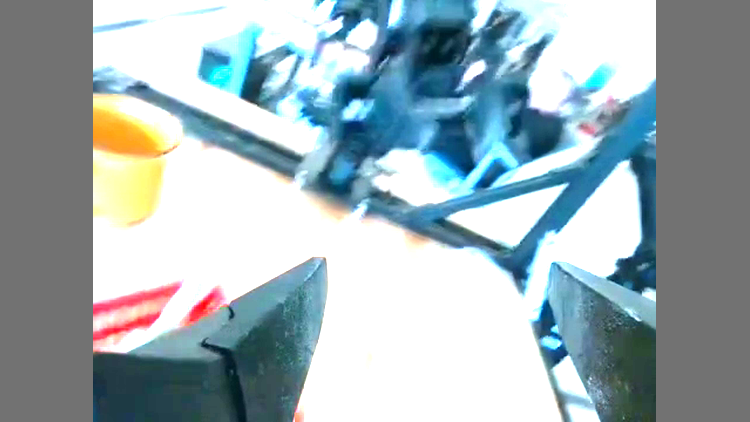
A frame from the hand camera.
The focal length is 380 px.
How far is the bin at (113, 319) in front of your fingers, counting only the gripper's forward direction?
13.9 cm.
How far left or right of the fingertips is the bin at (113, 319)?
My estimate is 23.1 cm left.
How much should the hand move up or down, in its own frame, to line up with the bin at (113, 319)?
I'd say 11.3 cm down.
